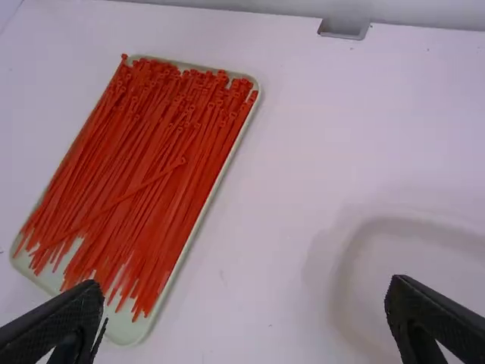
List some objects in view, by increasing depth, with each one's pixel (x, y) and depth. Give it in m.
white plastic tray: [445, 252], 0.282 m
white plastic tray: [120, 330], 0.346 m

